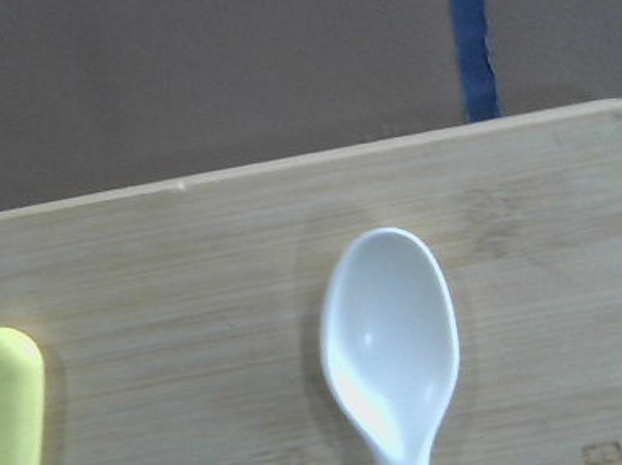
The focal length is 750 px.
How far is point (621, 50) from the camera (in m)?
0.208
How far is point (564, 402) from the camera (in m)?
0.195
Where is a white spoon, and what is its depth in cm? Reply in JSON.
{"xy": [391, 354], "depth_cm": 18.8}
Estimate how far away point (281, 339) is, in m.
0.196
